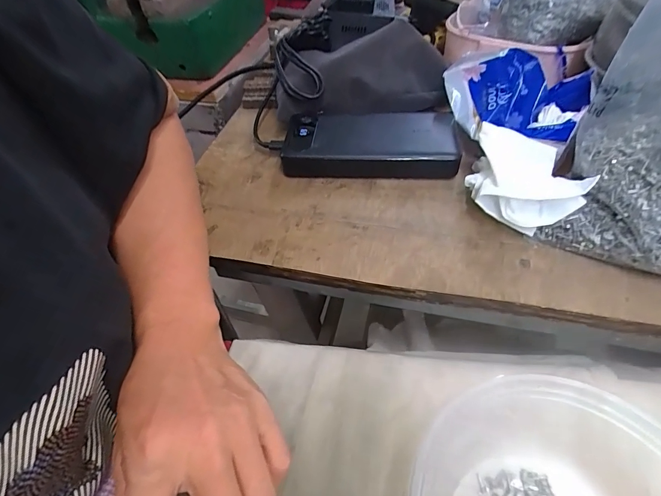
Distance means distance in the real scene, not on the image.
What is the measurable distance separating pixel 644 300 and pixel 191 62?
584 mm

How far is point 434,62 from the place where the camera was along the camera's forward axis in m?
0.396

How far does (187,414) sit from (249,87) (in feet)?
1.239

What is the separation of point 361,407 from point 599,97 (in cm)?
27.2

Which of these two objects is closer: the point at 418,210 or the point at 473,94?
the point at 418,210

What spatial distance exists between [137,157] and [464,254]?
23.6 cm

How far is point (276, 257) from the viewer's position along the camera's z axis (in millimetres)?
282

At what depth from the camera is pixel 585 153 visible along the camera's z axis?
0.274 meters

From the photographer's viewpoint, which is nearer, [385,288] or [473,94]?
[385,288]

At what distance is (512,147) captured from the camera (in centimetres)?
29.1

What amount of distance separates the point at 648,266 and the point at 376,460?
21.2 centimetres

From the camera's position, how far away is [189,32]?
517 millimetres

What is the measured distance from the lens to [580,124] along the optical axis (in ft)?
0.915

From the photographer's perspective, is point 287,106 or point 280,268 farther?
point 287,106

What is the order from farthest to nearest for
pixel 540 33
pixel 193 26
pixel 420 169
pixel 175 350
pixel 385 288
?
pixel 193 26 > pixel 540 33 > pixel 420 169 > pixel 385 288 > pixel 175 350

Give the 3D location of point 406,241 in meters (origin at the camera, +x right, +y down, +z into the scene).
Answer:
(0.058, -0.005, 0.285)

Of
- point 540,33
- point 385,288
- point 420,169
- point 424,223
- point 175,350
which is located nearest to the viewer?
point 175,350

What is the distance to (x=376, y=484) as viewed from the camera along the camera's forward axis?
203 mm

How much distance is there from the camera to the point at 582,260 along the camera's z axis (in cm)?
26.3

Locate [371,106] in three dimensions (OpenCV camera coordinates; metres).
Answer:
(0.040, -0.138, 0.365)

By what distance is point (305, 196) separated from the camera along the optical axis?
1.073 ft

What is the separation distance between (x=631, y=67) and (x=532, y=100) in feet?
0.264

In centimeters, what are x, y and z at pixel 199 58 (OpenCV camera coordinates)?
(-18.7, -27.1, 53.7)
